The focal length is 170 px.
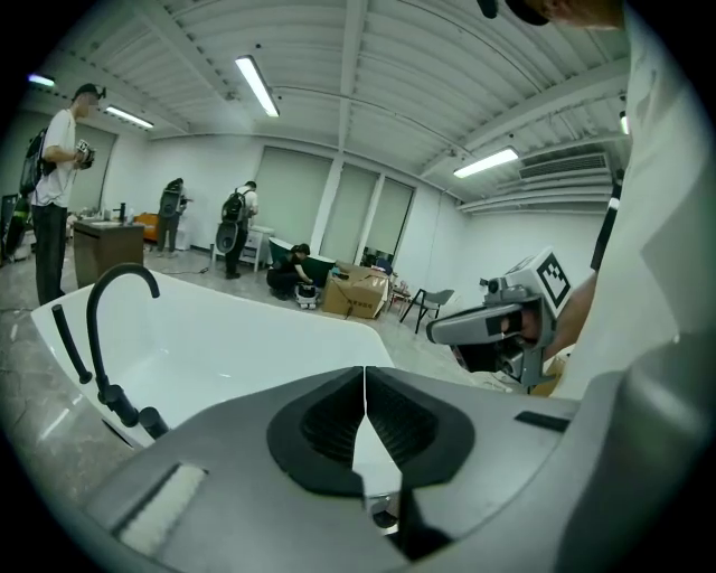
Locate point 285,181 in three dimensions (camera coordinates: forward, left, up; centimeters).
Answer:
(296.0, 151.2, 210.5)

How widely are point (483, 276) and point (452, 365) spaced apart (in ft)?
6.644

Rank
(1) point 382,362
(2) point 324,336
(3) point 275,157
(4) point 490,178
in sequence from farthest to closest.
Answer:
(3) point 275,157, (4) point 490,178, (2) point 324,336, (1) point 382,362

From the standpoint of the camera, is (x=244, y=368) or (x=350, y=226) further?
(x=350, y=226)

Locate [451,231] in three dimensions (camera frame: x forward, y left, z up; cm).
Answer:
(352.8, -210.2, 125.1)

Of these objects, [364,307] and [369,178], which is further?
[369,178]

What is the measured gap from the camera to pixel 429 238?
3.528m

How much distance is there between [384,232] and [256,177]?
296.2cm

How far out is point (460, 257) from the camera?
3.599m

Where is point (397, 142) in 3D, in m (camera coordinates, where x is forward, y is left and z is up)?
(2.333, -0.635, 2.425)

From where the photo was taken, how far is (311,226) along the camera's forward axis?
3285 millimetres

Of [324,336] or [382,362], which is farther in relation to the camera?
[324,336]

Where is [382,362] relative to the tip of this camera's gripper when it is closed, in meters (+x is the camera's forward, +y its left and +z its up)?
(0.565, -0.084, -0.272)

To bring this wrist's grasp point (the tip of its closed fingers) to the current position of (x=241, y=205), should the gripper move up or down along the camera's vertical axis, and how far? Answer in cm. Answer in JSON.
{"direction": "up", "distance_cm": 120.2}

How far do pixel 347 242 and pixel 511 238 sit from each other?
10.466 feet

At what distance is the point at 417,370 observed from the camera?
5.099ft

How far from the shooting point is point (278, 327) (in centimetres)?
76.7

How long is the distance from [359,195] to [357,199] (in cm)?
11.0

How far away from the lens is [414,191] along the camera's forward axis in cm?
332.9

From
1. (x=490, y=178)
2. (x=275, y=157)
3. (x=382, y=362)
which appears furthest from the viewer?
(x=275, y=157)

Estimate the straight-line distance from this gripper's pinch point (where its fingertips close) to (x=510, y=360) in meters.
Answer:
0.195

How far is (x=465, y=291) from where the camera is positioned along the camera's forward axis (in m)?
3.249

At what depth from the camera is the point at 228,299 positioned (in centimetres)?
71.1

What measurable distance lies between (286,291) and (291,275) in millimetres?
233

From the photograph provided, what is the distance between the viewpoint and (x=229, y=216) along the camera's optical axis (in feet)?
6.506

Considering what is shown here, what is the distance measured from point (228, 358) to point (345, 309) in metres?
1.594

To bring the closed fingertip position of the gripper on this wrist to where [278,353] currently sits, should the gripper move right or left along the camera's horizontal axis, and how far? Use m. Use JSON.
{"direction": "left", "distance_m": 0.424}
